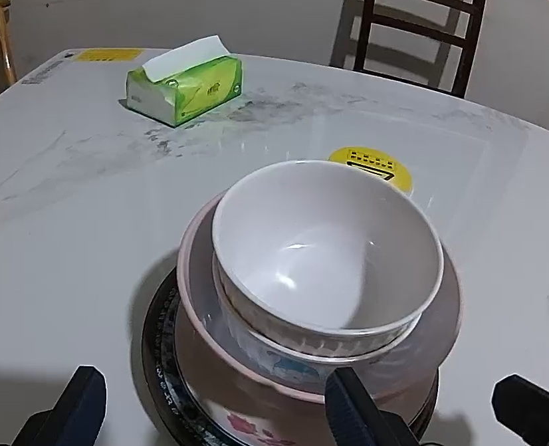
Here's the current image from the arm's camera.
- Check whether the camera can see a dark-rimmed plate.
- Yep.
- dark chair visible?
- Yep.
- How far away from the viewer does the spot at pixel column 78, row 348 sit? Round it.
- 26 cm.
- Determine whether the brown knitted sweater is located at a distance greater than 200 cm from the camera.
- The camera can't see the brown knitted sweater from here.
- Does the spot at pixel column 162, row 132 lie beyond 120 cm of the camera?
- Nope.
- From the spot at pixel column 21, row 310, how far is the green tissue box seen at column 184, row 92? Round it.
- 32 cm.
